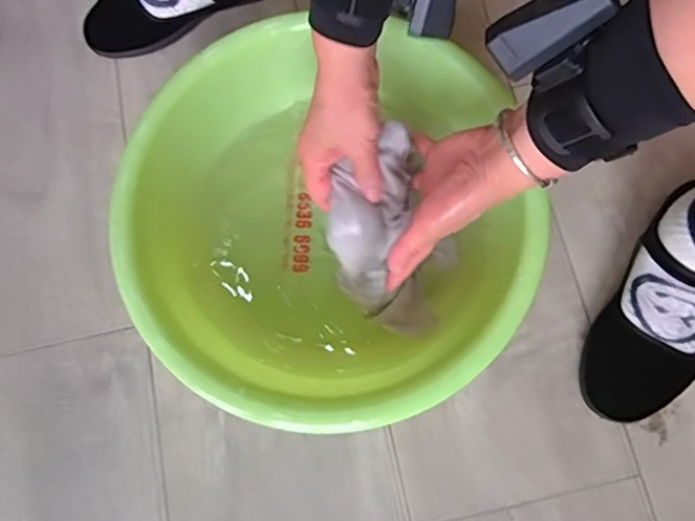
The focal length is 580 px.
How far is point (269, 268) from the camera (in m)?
0.458
